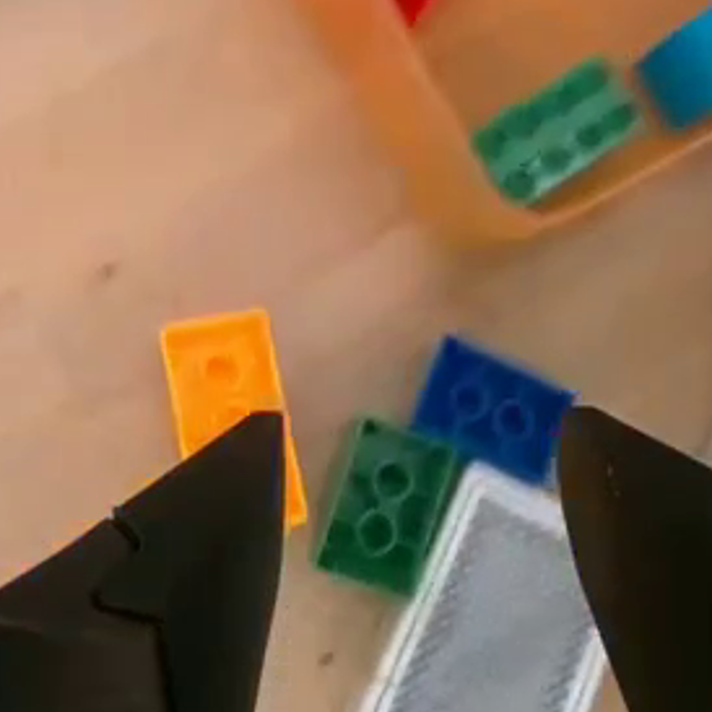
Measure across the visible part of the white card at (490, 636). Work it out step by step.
Physical span: about 6.5 cm
Edge pixels: (410, 601), (598, 684)
Apparent span = sqrt((598 - 410)^2 + (684 - 601)^2) = 206 px
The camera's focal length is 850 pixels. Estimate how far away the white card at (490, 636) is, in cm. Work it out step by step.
Distance from the camera = focal length * physical span / apparent span = 850 * 6.5 / 206 = 26.8 cm
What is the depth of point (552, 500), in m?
0.26
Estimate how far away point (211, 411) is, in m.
0.24
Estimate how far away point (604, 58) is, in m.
0.30
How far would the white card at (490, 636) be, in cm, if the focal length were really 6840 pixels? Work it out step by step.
Distance from the camera = focal length * physical span / apparent span = 6840 * 6.5 / 206 = 215.8 cm
